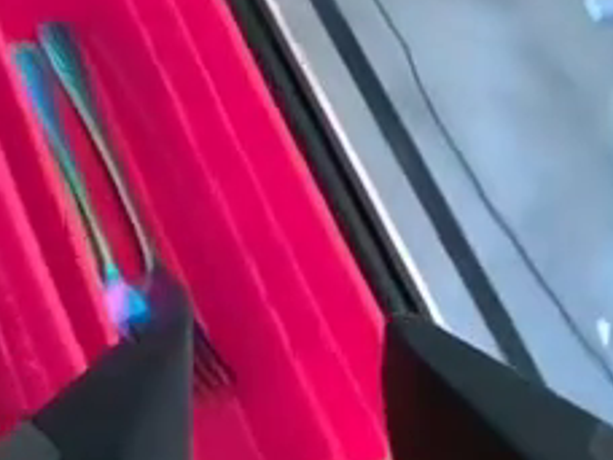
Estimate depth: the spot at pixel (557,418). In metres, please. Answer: It's about 0.080 metres away.
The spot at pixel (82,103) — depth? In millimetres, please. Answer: The spot at pixel (82,103) sits about 398 millimetres away.
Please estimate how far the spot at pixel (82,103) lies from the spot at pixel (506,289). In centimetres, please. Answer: My estimate is 165.3 centimetres.
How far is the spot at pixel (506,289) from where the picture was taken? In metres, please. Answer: Looks like 1.953 metres.
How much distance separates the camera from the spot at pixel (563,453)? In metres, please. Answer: 0.073 metres or so.
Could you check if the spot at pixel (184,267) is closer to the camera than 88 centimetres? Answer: Yes
